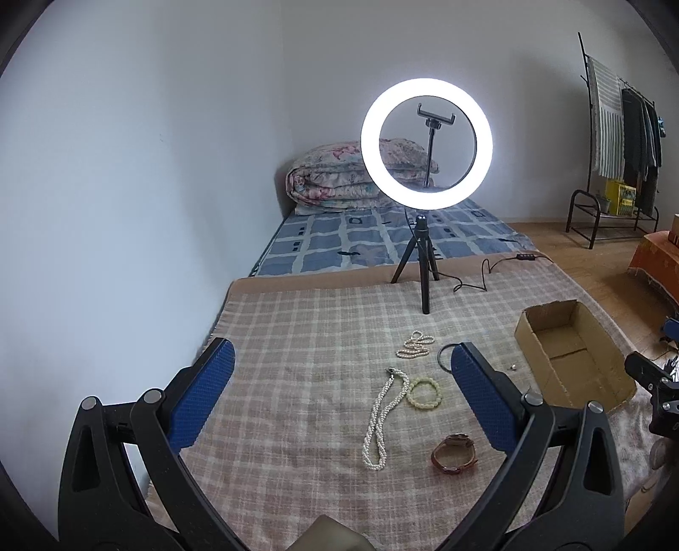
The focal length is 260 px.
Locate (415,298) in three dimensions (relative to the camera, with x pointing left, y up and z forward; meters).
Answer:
(-0.170, -0.073, 0.579)

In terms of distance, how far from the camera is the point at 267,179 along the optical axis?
3.471 feet

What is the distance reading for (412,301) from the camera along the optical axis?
1.882 ft

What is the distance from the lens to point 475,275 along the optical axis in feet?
2.056

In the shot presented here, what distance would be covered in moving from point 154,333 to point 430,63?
1.939 meters

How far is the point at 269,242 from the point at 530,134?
1985 mm

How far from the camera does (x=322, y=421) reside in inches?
13.32

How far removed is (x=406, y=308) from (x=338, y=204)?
809 millimetres

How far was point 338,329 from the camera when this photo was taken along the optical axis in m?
0.517

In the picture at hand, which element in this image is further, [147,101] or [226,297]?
[226,297]

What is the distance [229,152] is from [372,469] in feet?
2.744

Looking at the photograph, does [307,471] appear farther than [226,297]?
No

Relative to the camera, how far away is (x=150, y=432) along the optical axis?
0.048 meters

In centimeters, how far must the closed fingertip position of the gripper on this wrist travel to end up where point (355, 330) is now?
39.1

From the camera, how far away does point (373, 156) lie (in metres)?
0.435

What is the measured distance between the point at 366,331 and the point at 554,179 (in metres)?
2.187

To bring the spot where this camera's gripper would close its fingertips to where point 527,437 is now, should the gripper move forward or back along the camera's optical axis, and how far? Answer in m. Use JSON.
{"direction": "back", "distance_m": 0.084}

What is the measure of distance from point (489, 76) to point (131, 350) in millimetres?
2222

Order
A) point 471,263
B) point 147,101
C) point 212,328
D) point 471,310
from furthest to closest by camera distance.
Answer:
point 471,263, point 212,328, point 471,310, point 147,101

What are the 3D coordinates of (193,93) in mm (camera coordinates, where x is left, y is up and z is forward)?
(360, 425, 459)

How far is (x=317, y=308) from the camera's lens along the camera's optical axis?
22.88 inches

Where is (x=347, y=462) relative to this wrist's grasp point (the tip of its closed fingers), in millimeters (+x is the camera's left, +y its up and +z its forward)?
(-9, -225, 145)

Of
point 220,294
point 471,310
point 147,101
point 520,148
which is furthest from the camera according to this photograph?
point 520,148

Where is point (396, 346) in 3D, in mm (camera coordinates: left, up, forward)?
(-102, -147, 459)

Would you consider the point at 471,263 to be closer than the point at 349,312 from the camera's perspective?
No

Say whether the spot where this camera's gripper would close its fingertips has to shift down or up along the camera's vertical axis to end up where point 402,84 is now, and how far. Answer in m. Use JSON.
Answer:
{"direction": "up", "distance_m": 0.347}

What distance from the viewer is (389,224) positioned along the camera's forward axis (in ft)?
3.429
